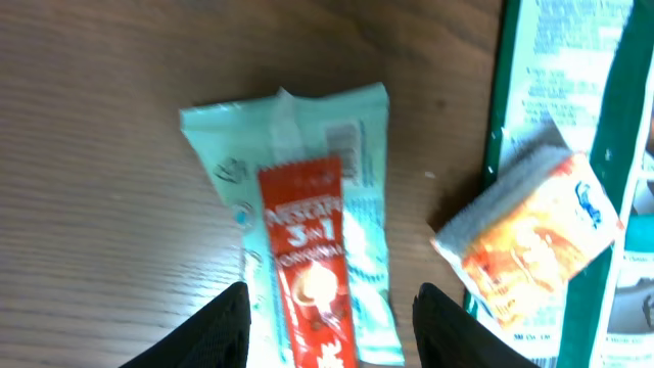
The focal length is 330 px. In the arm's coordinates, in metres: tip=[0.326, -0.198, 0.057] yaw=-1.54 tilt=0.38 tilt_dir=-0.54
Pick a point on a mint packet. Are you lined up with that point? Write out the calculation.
Mint packet: pixel (248, 136)
Where the gripper would land: (307, 257)
Gap right in the image ≈ -0.022 m
Gap up in the image ≈ 0.047 m
Image right, in the arm's axes = (cos(yaw), sin(yaw)) = (cos(-1.54), sin(-1.54)) = (0.031, -1.000)
Image up, in the arm's axes = (-sin(yaw), cos(yaw)) = (1.000, 0.031)
Move = gap right × image right + gap up × image up = -0.022 × (0.031, -1.000) + 0.047 × (1.000, 0.031) = (0.046, 0.023) m
New position = tip + move = (0.326, -0.198) + (0.046, 0.023) = (0.372, -0.175) m
Length of the move = √(0.046² + 0.023²) = 0.051 m
Lined up (within 0.02 m)? 0.051 ≥ 0.02, so no
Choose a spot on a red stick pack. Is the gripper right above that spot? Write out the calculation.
Red stick pack: pixel (300, 185)
Where the gripper would land: (307, 257)
Gap right in the image ≈ -0.002 m
Gap up in the image ≈ 0.028 m
Image right, in the arm's axes = (cos(yaw), sin(yaw)) = (cos(-1.54), sin(-1.54)) = (0.031, -1.000)
Image up, in the arm's axes = (-sin(yaw), cos(yaw)) = (1.000, 0.031)
Move = gap right × image right + gap up × image up = -0.002 × (0.031, -1.000) + 0.028 × (1.000, 0.031) = (0.028, 0.003) m
New position = tip + move = (0.326, -0.198) + (0.028, 0.003) = (0.354, -0.195) m
Length of the move = √(0.028² + 0.003²) = 0.028 m
Lined up (within 0.02 m)? 0.028 ≥ 0.02, so no
